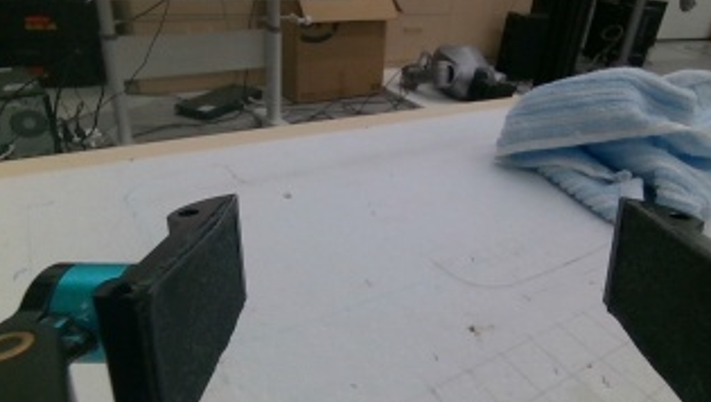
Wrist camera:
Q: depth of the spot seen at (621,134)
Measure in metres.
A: approximately 0.339 m
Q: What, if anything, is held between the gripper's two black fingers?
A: Nothing, the gripper is open and empty.
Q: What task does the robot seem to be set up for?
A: It seems to be set up to handle or fold a cloth on a table.
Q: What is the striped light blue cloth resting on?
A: The white tabletop
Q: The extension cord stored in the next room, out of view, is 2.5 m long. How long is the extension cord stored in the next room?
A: 2.5 m
